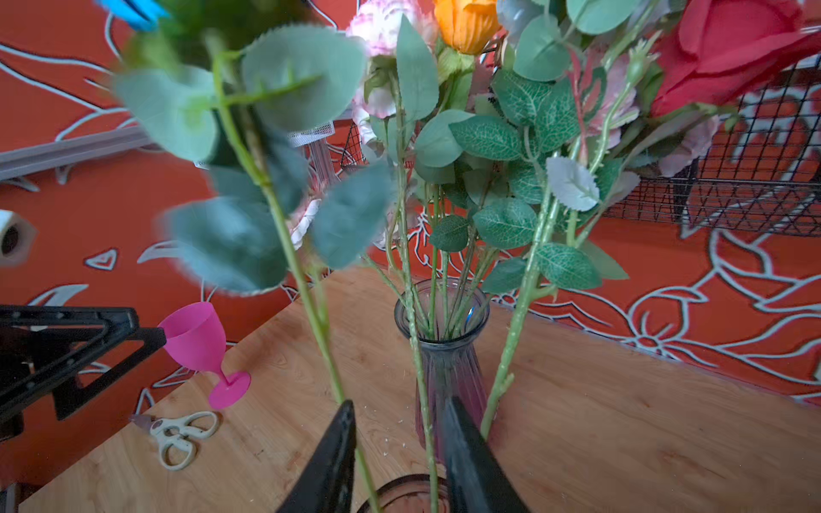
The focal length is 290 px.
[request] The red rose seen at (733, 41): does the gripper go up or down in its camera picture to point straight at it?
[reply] Shift up, then it points at the red rose seen at (733, 41).
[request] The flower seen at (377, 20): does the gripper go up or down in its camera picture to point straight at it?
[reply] Shift up, then it points at the flower seen at (377, 20).
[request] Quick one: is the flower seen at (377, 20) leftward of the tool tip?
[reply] Yes.
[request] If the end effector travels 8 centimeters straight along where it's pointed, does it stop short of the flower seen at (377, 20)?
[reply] Yes.
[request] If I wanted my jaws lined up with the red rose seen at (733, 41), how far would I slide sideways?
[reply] Around 14.7 centimeters right.
